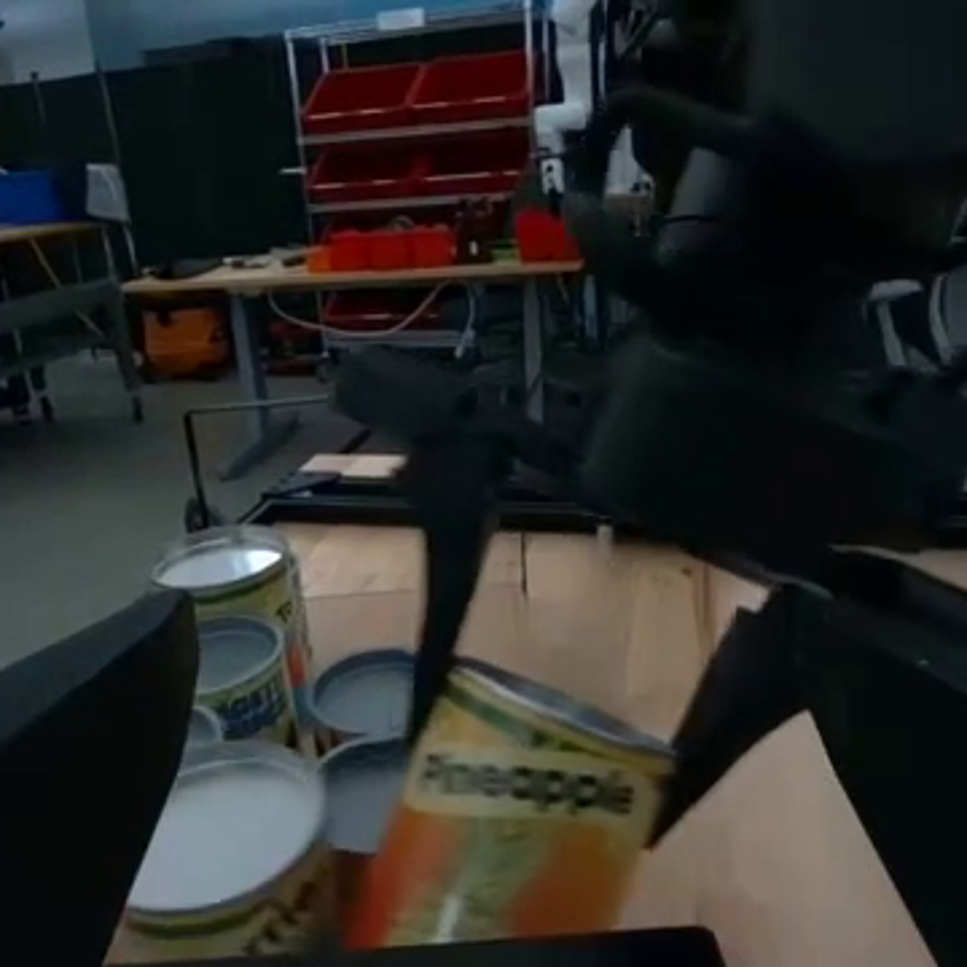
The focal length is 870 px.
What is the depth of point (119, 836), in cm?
8.5
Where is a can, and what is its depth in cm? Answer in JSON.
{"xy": [517, 842], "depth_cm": 21.2}
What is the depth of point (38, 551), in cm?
282.4
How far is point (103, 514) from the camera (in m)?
3.082
